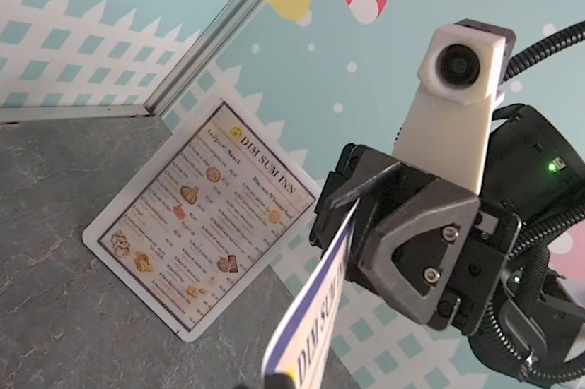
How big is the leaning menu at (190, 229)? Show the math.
Real span ≈ 21.4 cm
Edge pixels: (132, 291), (271, 144)
Apparent span = √((271 - 132)² + (291 - 144)²) = 202 px
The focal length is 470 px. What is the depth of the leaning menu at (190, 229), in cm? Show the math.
Depth = focal length · real span / apparent span = 470 · 21.4 / 202 = 49.8 cm
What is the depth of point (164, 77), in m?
0.856
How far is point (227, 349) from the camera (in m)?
0.574
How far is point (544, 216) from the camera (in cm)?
26.8
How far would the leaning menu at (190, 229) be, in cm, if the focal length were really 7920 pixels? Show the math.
Depth = focal length · real span / apparent span = 7920 · 21.4 / 202 = 839.0 cm
